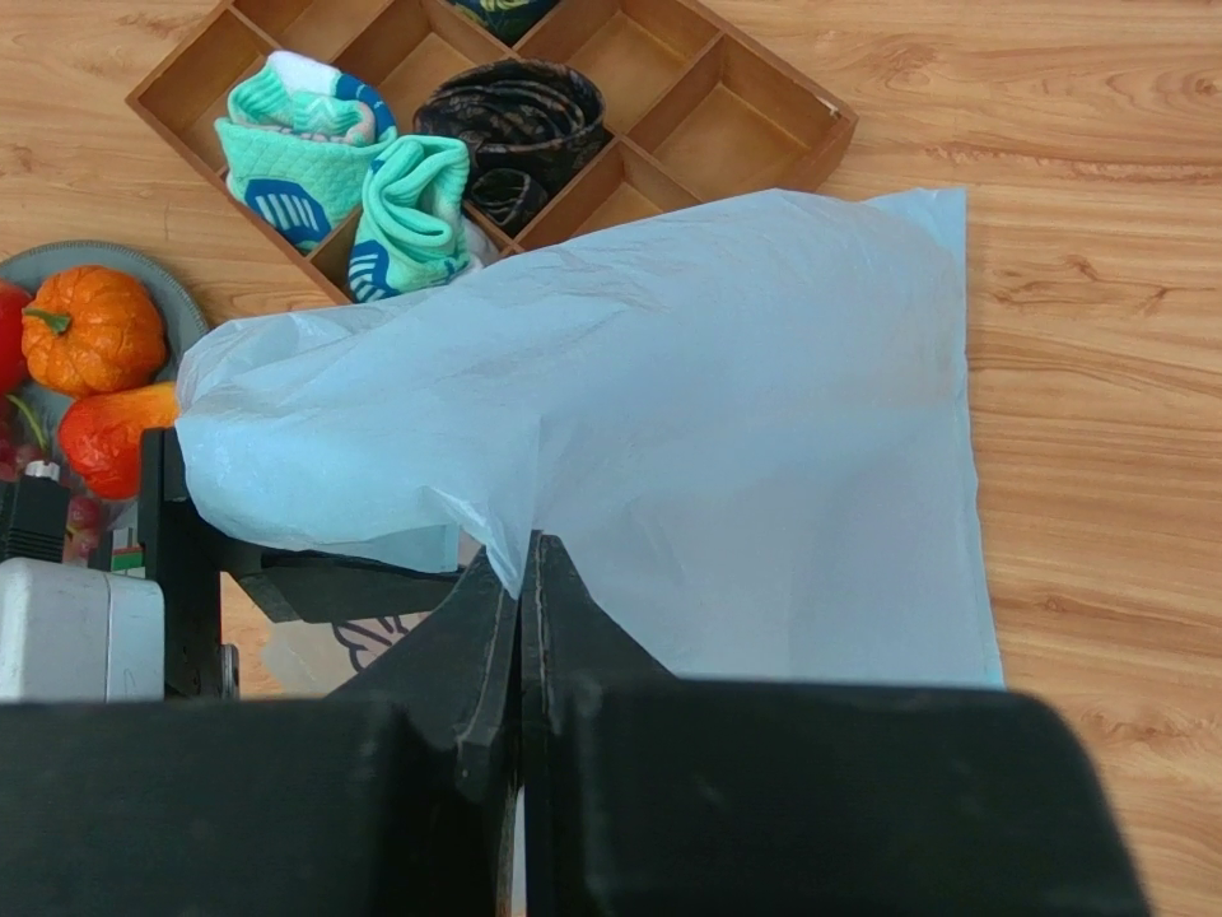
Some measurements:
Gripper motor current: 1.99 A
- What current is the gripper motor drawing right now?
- The gripper motor is drawing 1.99 A.
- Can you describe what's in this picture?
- Black robot grippers hold a pale blue plastic bag over a wood-grain surface, near a divided wooden box with rolled fabric items and a plate of fruit and vegetables.
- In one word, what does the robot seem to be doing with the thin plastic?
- Bagging
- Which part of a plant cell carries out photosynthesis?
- The chloroplast
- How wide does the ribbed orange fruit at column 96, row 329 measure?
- Close to 7.9 cm.
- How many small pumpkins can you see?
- There is one small pumpkin.
